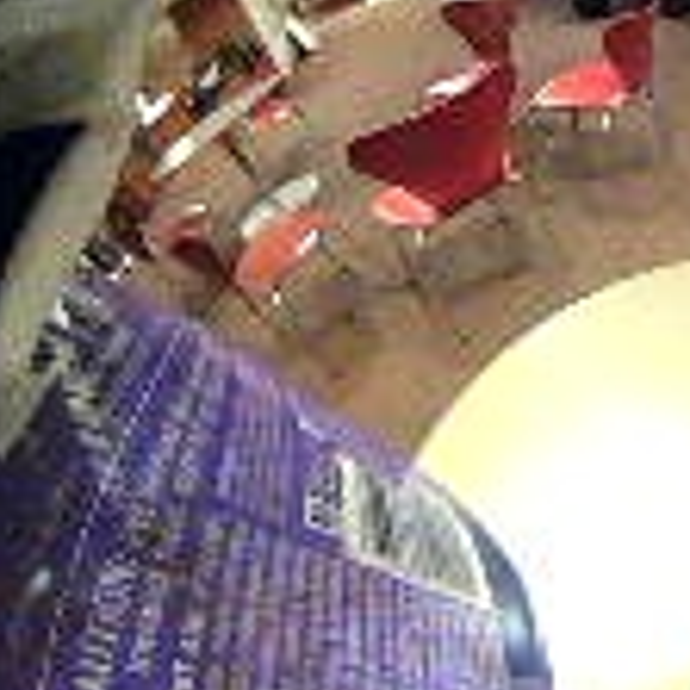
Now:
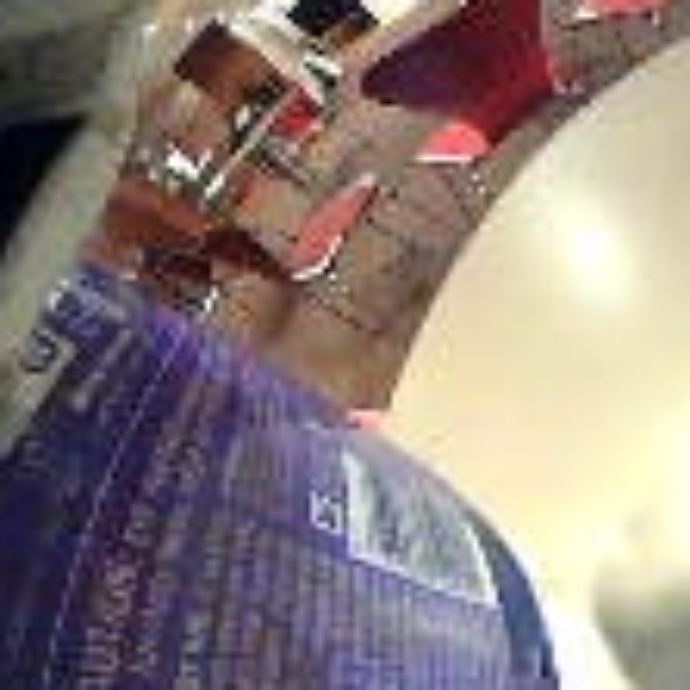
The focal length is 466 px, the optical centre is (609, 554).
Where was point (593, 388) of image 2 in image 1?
[499, 534]
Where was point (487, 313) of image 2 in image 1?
[451, 477]
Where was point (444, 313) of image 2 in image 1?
[427, 467]
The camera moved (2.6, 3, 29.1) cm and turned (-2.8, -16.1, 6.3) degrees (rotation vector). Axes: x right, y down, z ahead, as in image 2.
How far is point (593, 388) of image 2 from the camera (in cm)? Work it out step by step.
In image 1: (499, 534)
Lens distortion: small
Without the rotation = (499, 534) rotated by (2.8, 16.1, -6.3) degrees = (629, 517)
Disparity in y = 517 - 388 = 129 px
Pixels from centre = 517 - 554 = -37 px
Depth = (focal length * move down - pixels from centre * move ahead) / disparity = (466 * 3 - (-37) * 29.1) / 129 = (1398 - (-1076.7)) / 129 = 2474.7 / 129 = 19.2 cm
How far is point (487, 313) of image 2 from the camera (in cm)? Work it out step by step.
In image 1: (451, 477)
Lens distortion: too large to triangulate
Depth ≈ 22.9 cm
